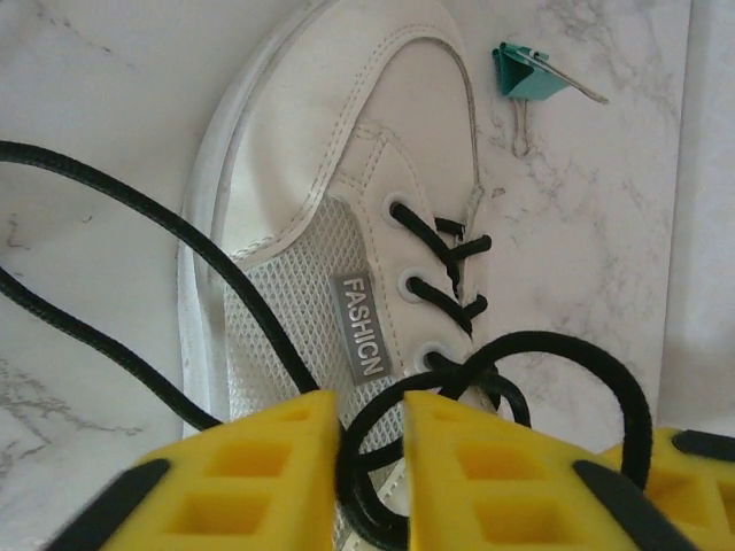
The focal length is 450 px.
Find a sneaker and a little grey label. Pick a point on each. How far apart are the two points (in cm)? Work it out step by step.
Sneaker: at (335, 184), depth ≈ 10.5 cm
Little grey label: at (350, 289), depth ≈ 10.5 cm
Difference across the image ≈ 2.5 cm
Depth difference = 10.5 − 10.5 = 0.0 cm
Straight-line distance = √(difference across the image² + depth difference²) = √(2.5² + 0.0²) = 2.5 cm
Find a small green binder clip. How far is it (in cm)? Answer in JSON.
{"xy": [526, 75], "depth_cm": 23.4}
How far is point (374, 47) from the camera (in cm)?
11.6
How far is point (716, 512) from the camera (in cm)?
8.2
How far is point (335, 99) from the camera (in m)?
0.110
